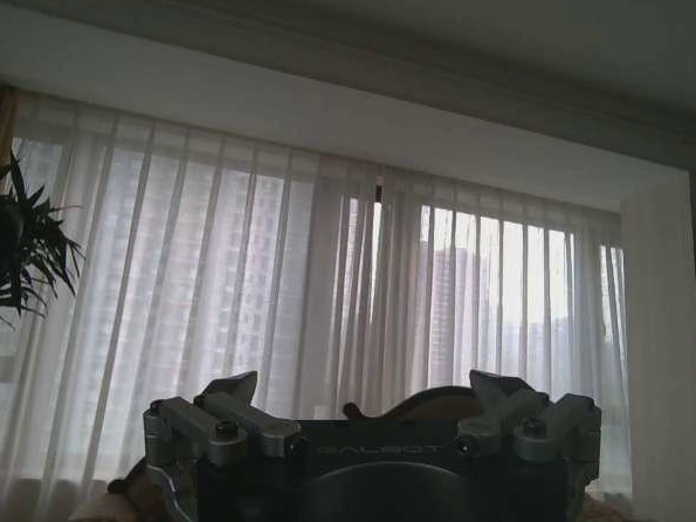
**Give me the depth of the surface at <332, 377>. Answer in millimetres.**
2532 mm

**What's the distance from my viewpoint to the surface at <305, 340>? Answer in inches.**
99.4 in

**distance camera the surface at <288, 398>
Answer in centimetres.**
243.3 cm

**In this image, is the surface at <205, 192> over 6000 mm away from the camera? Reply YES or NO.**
NO

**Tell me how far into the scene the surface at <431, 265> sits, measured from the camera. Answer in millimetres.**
2865 mm

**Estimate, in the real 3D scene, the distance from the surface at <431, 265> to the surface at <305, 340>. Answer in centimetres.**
91.5 cm

